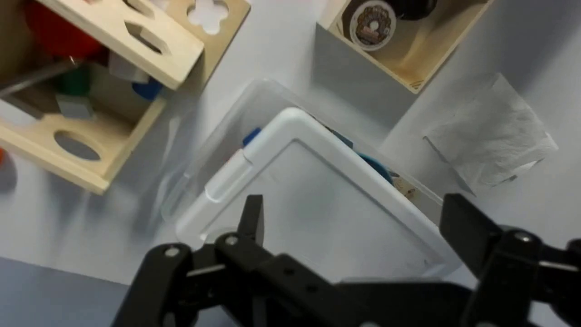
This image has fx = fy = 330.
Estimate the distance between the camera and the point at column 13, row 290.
roughly 47.7 centimeters
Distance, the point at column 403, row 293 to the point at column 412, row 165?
roughly 45.1 centimeters
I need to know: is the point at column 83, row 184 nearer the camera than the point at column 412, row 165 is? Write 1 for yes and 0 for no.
1
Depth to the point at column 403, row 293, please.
roughly 9.2 centimeters
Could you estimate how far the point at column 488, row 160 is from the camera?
roughly 52.5 centimeters
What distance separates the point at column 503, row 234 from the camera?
roughly 11.9 centimeters
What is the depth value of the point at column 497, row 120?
roughly 48.7 centimeters
